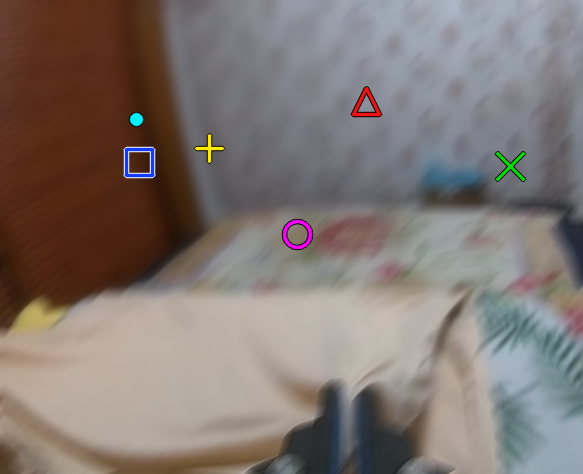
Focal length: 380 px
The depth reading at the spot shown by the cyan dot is 1.32 meters.
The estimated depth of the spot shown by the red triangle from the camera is 1.95 meters.
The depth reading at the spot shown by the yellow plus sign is 2.37 meters.
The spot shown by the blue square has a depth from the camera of 1.34 meters.
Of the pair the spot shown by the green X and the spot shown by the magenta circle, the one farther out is the spot shown by the green X.
